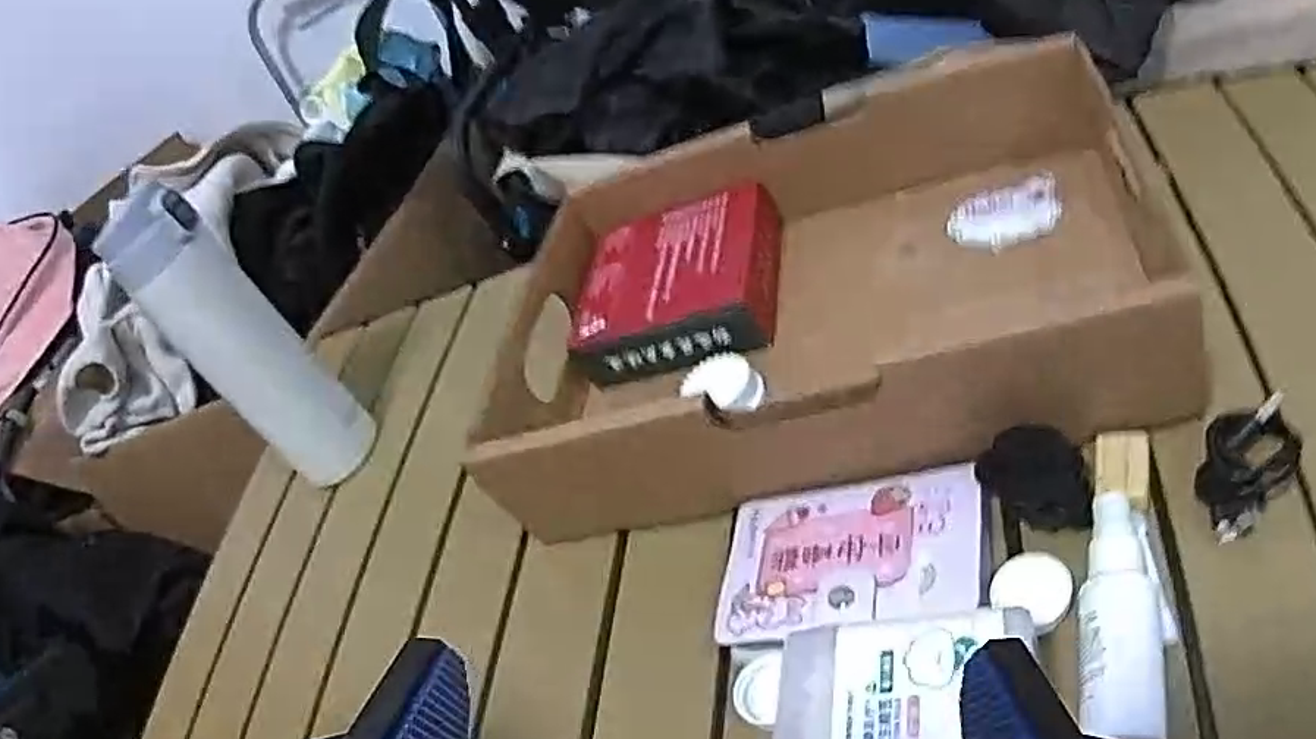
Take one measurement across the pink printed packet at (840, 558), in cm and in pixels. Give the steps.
True size ≈ 10.5 cm
Edges: (722, 579), (985, 534)
Size in the image = √((985 − 722)² + (579 − 534)²) = 267 px
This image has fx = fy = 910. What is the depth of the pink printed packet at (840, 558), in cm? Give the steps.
Depth = focal length × true size ÷ size in the image = 910 × 10.5 ÷ 267 = 35.8 cm
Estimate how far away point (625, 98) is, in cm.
69.5
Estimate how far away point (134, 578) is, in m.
0.743
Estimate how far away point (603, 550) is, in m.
0.415
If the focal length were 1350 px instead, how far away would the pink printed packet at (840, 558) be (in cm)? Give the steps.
Depth = focal length × true size ÷ size in the image = 1350 × 10.5 ÷ 267 = 53.1 cm
